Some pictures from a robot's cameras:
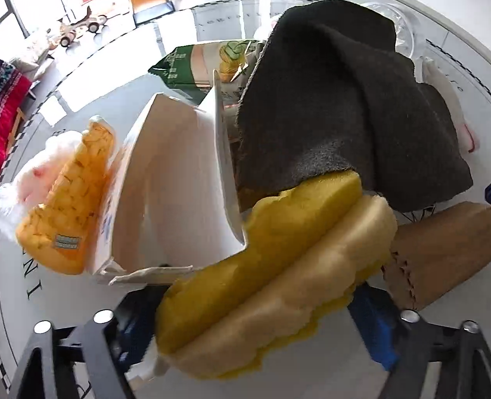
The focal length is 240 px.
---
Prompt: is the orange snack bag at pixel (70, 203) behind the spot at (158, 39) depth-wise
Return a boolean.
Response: false

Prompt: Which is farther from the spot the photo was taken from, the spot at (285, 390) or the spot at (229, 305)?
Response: The spot at (285, 390) lies farther out.

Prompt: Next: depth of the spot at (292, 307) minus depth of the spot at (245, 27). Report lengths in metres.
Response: Looks like -0.225 m.

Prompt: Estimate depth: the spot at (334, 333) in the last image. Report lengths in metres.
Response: The spot at (334, 333) in the last image sits about 0.114 m away.

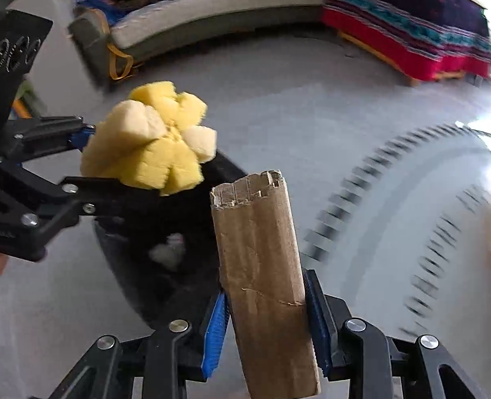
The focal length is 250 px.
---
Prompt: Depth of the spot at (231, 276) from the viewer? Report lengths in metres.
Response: Roughly 0.102 m.

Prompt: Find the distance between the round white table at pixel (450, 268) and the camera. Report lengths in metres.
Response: Looks like 0.186 m.

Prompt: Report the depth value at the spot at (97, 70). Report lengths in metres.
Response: I'd estimate 1.145 m.

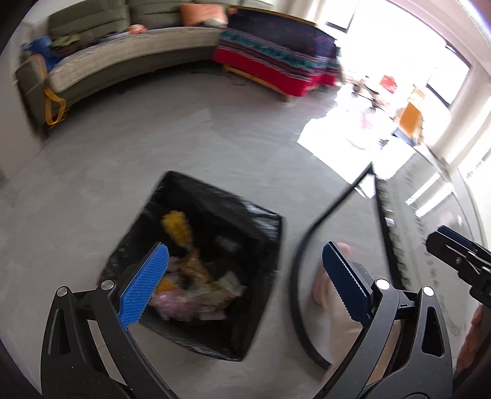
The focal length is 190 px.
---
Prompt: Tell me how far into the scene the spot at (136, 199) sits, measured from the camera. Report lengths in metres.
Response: 0.619 m from the camera.

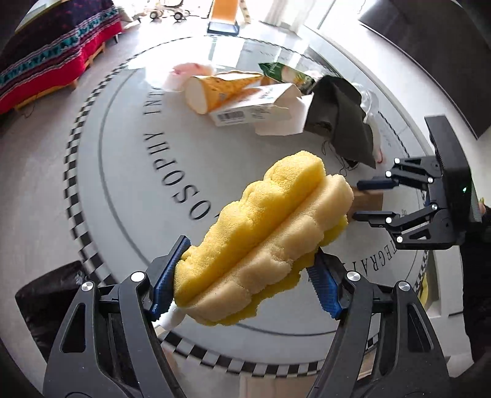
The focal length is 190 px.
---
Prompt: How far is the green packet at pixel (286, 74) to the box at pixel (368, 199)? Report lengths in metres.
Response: Estimated: 0.233 m.

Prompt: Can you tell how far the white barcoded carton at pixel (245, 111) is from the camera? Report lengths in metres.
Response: About 0.209 m.

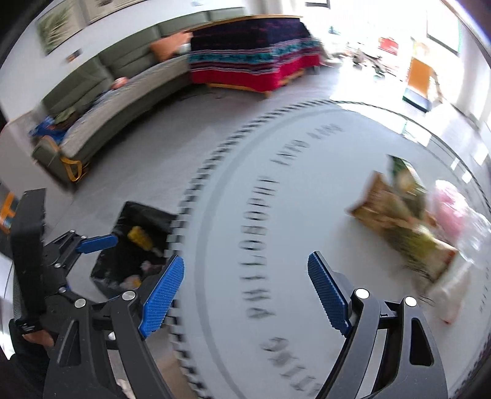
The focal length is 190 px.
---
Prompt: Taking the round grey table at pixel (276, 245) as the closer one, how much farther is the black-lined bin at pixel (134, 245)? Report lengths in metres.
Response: Depth difference is 0.402 m.

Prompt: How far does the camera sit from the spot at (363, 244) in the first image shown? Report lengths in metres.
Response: Approximately 0.065 m.

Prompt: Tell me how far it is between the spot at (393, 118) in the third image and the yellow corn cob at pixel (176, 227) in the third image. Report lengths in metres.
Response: ~3.252 m

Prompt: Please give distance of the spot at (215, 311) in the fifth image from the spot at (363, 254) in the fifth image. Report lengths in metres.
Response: 0.205 m

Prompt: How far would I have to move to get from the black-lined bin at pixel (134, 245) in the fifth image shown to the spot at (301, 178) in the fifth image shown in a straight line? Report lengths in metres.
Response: It comes to 0.665 m.

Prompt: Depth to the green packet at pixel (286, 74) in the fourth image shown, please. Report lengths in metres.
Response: 0.261 m or so.

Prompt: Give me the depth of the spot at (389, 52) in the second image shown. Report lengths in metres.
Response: Its depth is about 1.027 m.

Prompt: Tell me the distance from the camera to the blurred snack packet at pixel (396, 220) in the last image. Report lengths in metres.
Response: I'd estimate 0.177 m.

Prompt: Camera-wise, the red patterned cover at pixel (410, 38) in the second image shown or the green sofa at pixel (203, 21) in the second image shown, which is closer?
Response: Looks like the red patterned cover.

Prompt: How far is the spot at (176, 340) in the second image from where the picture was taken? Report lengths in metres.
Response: 0.067 m or so.

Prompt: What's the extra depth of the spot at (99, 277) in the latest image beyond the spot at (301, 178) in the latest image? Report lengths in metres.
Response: 0.204 m farther.

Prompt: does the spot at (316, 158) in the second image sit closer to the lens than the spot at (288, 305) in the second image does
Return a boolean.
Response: false

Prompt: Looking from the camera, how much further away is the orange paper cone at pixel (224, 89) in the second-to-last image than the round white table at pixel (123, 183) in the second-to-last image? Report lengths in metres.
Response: The orange paper cone at pixel (224, 89) in the second-to-last image is 0.044 m farther back.

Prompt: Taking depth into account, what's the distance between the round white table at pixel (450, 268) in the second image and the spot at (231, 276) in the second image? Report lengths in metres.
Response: That's roughly 0.238 m.

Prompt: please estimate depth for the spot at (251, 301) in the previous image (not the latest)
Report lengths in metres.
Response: It's 0.086 m away.

